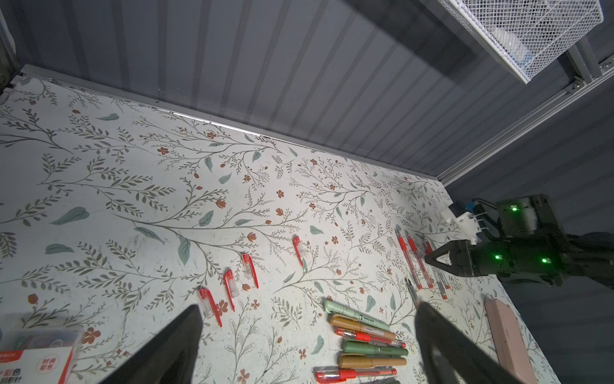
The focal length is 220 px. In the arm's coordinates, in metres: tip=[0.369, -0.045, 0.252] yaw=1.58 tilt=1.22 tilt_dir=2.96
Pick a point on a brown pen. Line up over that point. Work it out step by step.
Brown pen: at (337, 320)
Where the gripper would land: (217, 359)
Offset right in the image ~ 0.169 m
Offset up in the image ~ 0.050 m
Image right, in the arm's axes = (cos(yaw), sin(yaw)) = (cos(1.58), sin(1.58)) = (-0.009, 1.000)
Image up, in the arm's axes = (-sin(yaw), cos(yaw)) = (-1.000, -0.009)
Move = offset right * image right + offset up * image up = 0.169 * (-0.009, 1.000) + 0.050 * (-1.000, -0.009) = (-0.052, 0.169) m
Target = tip + move = (0.369, -0.045) + (-0.052, 0.169) = (0.317, 0.124) m
Distance to move = sqrt((-0.052)**2 + 0.169**2) = 0.177 m
Already lined up (within 0.02 m)? 0.177 >= 0.02, so no
